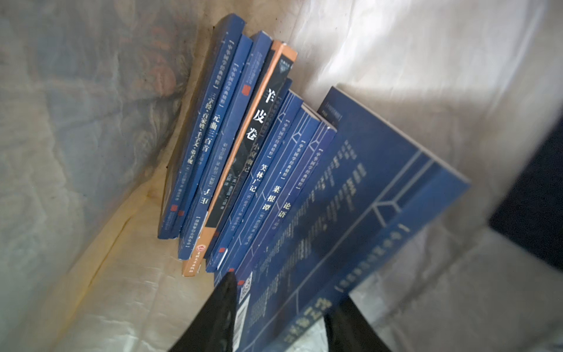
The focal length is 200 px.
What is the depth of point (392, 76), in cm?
10.9
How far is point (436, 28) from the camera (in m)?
0.087
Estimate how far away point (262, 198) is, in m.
0.141
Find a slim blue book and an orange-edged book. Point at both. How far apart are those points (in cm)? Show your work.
Slim blue book: pixel (227, 32), depth ≈ 12.4 cm
Orange-edged book: pixel (282, 55), depth ≈ 11.5 cm
Offset across the image ≈ 3.9 cm
Depth offset = 12.4 − 11.5 = 0.9 cm
Total distance = √(offset across the image² + depth offset²) = √(3.9² + 0.9²) = 4.0 cm
